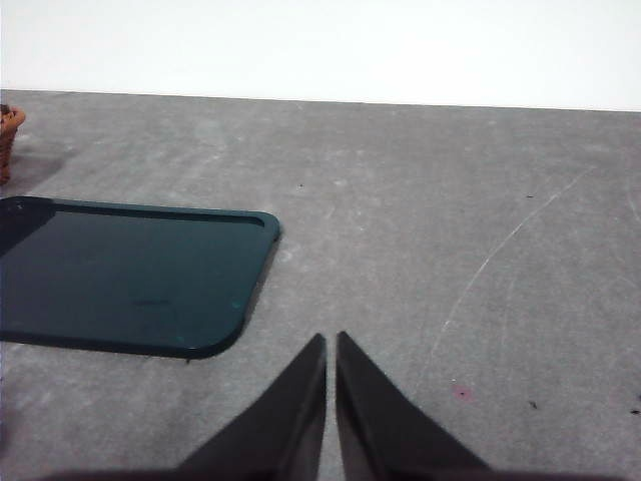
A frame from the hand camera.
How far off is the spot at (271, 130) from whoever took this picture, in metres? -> Close to 0.598 m.
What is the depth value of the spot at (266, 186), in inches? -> That's 18.2 in.
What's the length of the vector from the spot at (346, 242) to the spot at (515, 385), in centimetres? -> Approximately 17.2 cm.
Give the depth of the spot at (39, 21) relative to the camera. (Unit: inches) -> Depth: 27.1 in.
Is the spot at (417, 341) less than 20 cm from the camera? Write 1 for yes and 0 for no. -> 0
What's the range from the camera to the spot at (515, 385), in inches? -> Estimated at 10.1 in.
